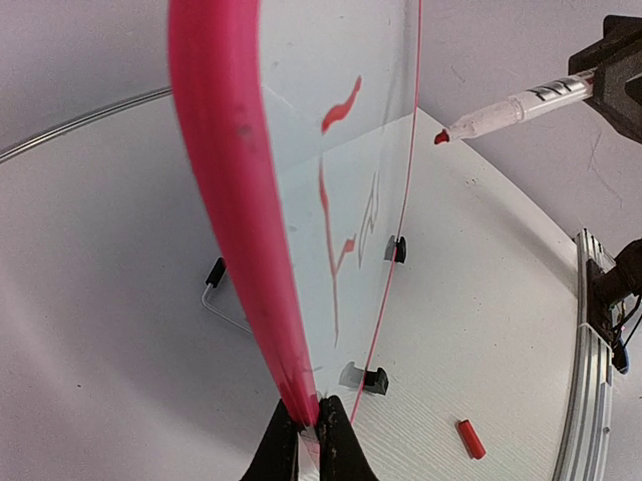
Which is the far one, pixel (571,171) or pixel (75,191)? -> Of pixel (571,171) and pixel (75,191), the one with the larger depth is pixel (571,171).
Tell me the distance from the viewpoint to pixel (125,381). (Unit: m) -> From the look of it, pixel (125,381) is 0.213m from the camera.
Distance from camera to pixel (430,396): does it exceed 0.52m? (Y/N) -> N
